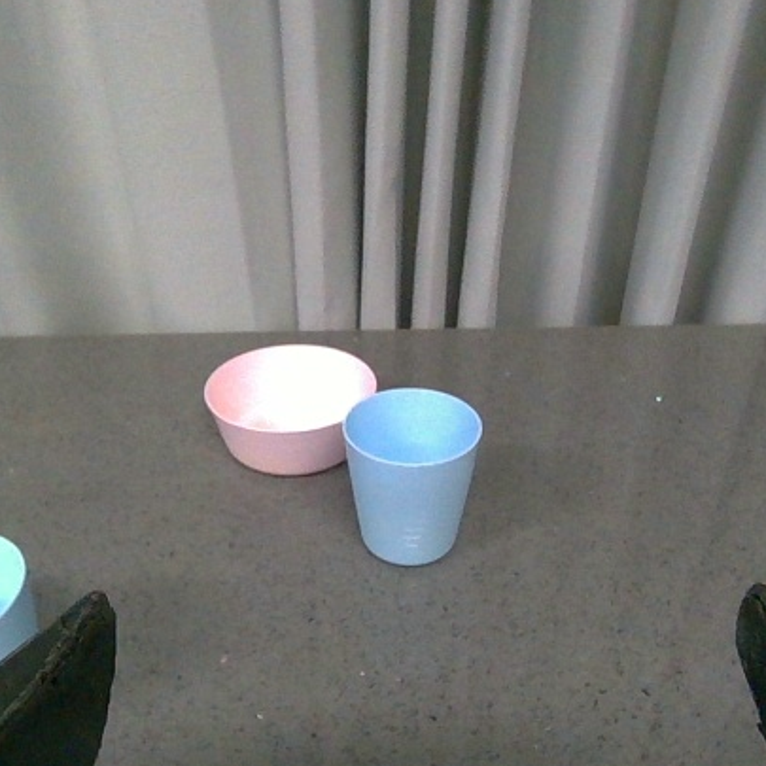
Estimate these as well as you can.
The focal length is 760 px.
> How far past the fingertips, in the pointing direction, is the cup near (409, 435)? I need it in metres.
0.320 m
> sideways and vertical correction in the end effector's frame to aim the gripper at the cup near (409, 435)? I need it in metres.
0.020 m to the right, 0.156 m down
